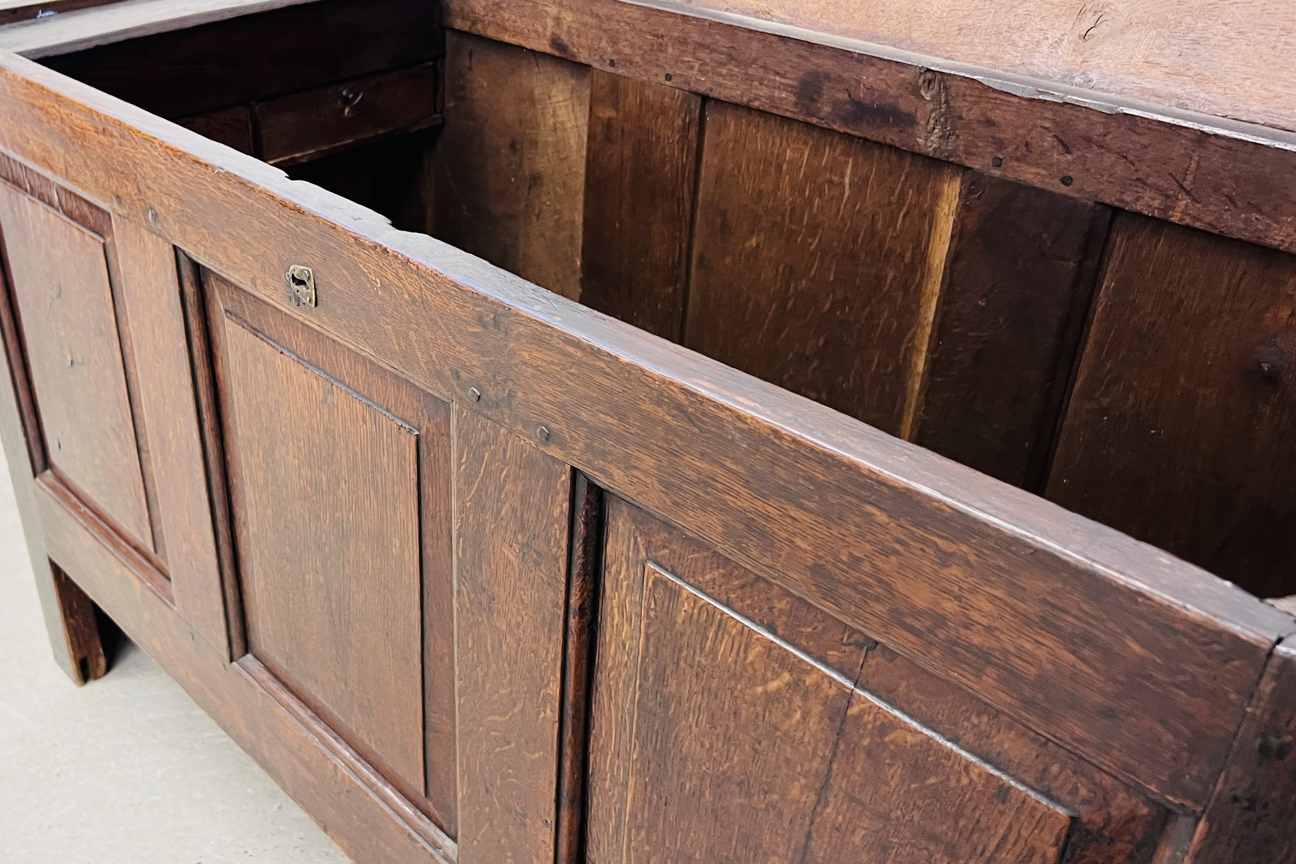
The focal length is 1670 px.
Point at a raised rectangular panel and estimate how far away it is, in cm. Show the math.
Location: (341, 536)
Edges: (248, 294), (449, 832)
Size in the image = √((449 - 248)² + (832 - 294)²) = 574 px
Physical size ≈ 47.2 cm
Depth = focal length · physical size / size in the image = 1670 · 47.2 / 574 = 137.3 cm
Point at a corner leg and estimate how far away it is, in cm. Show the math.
Location: (75, 631)
Edges: (59, 566), (87, 680)
Size in the image = √((87 - 59)² + (680 - 566)²) = 117 px
Physical size ≈ 13.6 cm
Depth = focal length · physical size / size in the image = 1670 · 13.6 / 117 = 194.1 cm
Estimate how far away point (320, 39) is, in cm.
178.3
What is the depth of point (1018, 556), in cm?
94.8
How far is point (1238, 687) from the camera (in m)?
0.903
